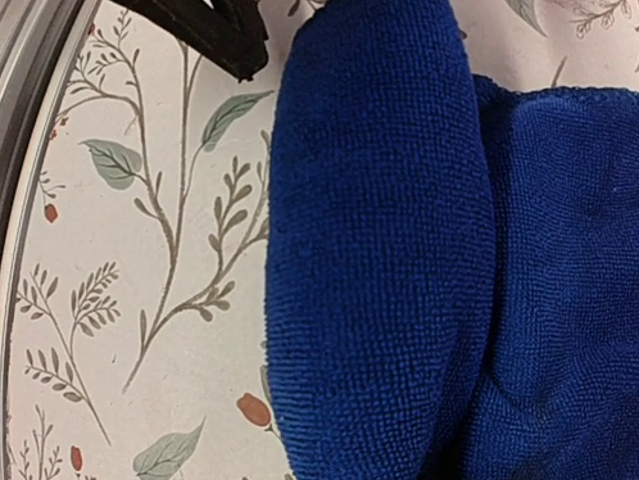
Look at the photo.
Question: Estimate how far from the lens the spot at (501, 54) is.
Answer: 125 millimeters

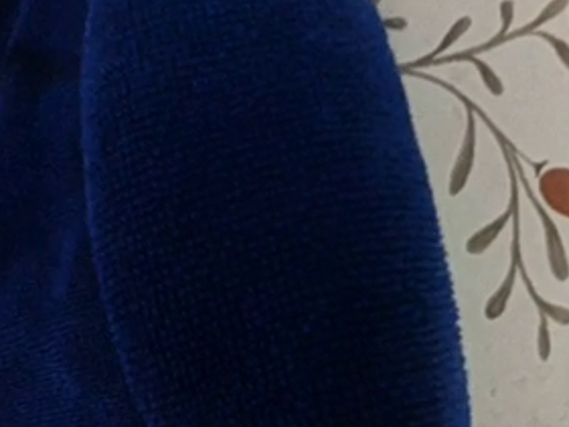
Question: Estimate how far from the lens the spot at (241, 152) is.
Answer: 74 millimeters

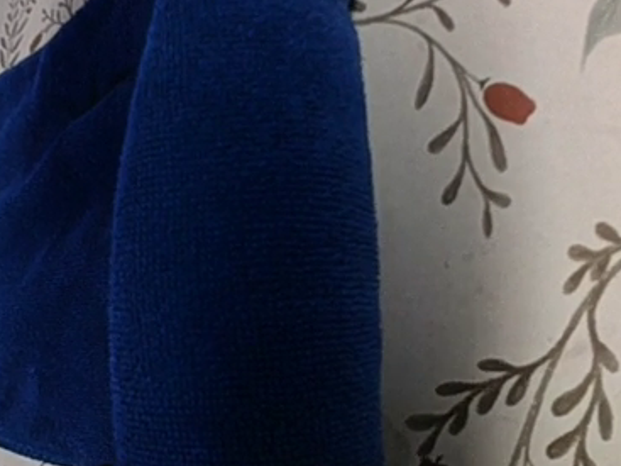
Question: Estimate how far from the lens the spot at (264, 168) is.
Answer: 82 millimeters

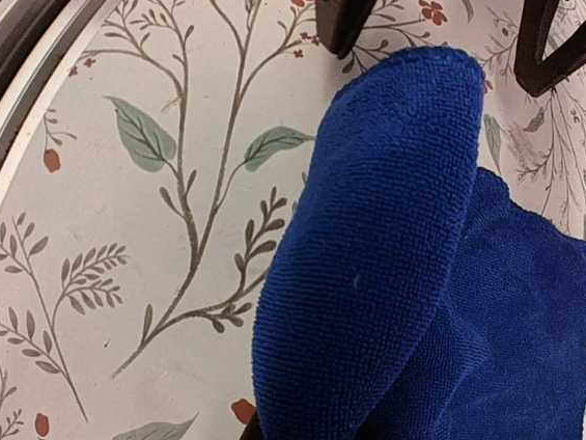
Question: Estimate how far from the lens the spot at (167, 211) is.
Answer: 106 millimeters

